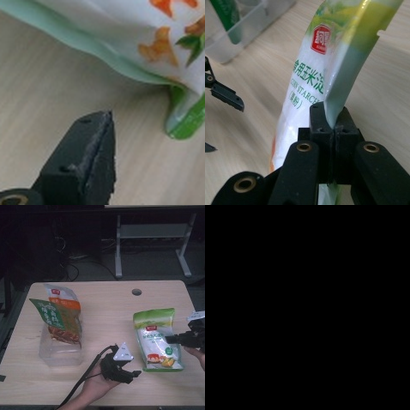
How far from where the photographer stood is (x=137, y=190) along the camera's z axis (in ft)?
0.53

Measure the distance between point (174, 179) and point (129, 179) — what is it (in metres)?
0.02

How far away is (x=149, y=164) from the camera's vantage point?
6.63 inches

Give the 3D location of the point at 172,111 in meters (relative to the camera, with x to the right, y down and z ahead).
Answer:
(0.036, 0.005, 0.181)

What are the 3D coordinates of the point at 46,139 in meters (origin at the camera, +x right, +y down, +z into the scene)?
(-0.026, 0.018, 0.181)

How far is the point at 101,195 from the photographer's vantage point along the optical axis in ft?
0.28

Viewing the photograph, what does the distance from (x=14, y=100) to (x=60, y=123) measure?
0.03m

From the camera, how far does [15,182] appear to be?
17.0cm

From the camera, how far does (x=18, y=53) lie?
0.698 ft

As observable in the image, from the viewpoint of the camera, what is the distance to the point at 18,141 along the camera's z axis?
182mm

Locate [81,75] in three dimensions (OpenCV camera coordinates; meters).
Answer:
(-0.010, -0.015, 0.201)

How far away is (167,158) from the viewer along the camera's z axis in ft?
0.56

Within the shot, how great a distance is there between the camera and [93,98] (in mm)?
192

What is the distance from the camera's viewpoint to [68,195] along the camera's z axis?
7.3 cm
